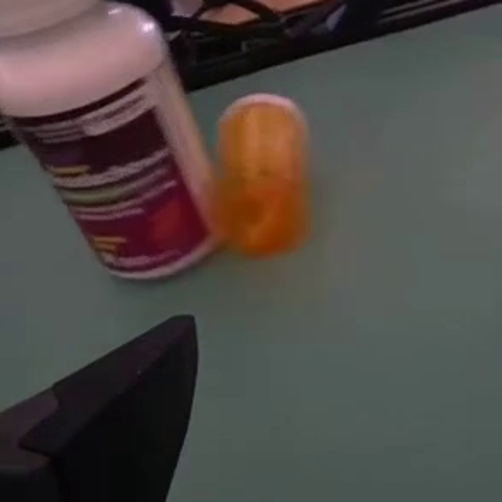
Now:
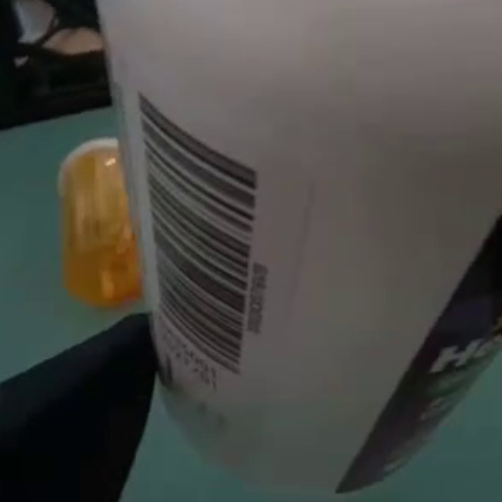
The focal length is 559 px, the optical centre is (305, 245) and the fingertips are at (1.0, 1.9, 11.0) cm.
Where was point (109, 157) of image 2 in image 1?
[276, 107]
